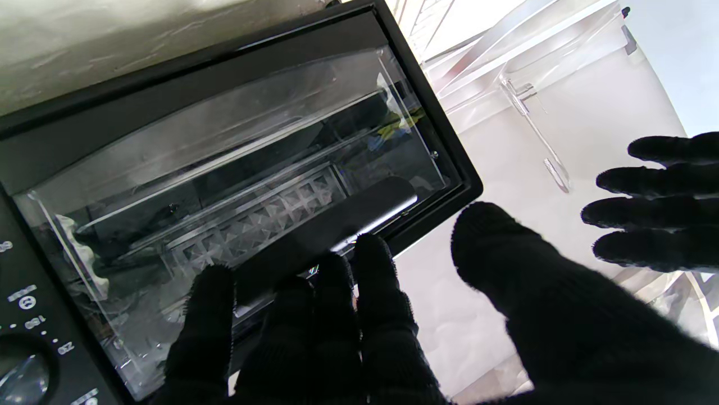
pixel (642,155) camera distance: 22.2 cm
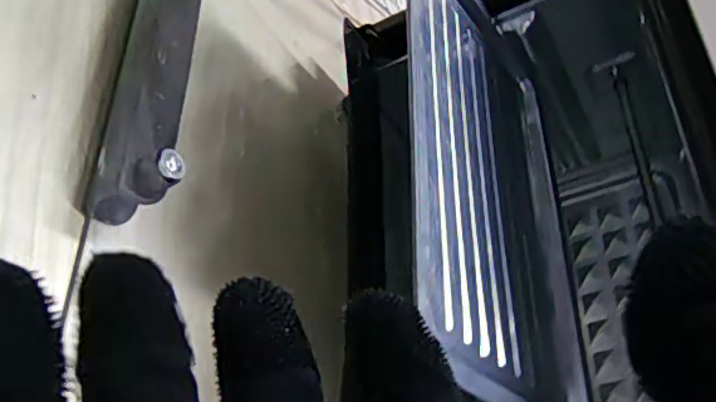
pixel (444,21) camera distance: 30.8 cm
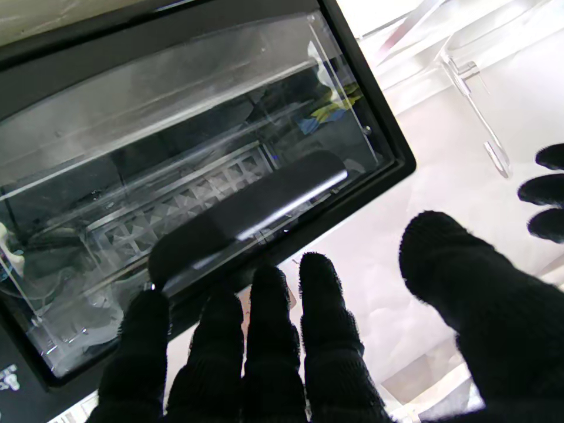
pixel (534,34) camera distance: 66.1 cm
